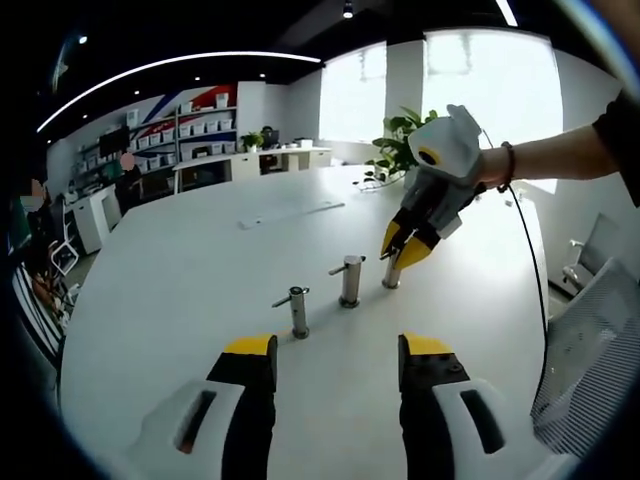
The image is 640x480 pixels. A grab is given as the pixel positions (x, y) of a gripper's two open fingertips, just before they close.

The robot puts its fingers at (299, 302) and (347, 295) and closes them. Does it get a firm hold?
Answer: No

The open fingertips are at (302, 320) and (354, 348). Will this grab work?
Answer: No

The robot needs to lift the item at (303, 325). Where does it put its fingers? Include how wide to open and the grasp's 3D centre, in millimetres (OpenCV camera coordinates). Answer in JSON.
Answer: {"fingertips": [[281, 309], [315, 316]], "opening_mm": 36, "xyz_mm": [-35, 69, 202]}

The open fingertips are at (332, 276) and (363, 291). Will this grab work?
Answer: Yes

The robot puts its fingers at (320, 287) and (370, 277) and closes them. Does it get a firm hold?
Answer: Yes

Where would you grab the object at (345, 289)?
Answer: [[315, 285], [375, 278]]

